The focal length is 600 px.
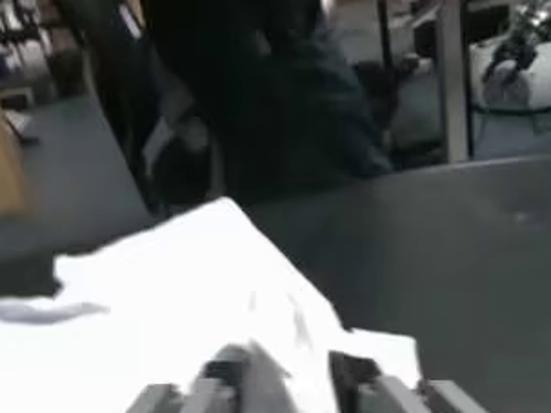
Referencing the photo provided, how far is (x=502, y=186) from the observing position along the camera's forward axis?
48.2cm

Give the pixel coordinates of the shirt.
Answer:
(275,361)

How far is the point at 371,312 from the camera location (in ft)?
1.223

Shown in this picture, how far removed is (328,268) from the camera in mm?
423

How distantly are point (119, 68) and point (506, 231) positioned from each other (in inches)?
51.14

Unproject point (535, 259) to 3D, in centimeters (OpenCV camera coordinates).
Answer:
(17.0, 3.5, 39.4)

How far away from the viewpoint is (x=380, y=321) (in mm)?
364

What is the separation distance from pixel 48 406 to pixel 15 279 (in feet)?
0.572

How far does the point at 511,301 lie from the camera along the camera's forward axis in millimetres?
361

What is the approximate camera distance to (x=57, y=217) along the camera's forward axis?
2362 mm

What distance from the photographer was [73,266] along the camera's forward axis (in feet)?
1.502

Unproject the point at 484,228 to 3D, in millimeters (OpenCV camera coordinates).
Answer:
(151, 16, 436)

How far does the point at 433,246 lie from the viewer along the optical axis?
1.395ft
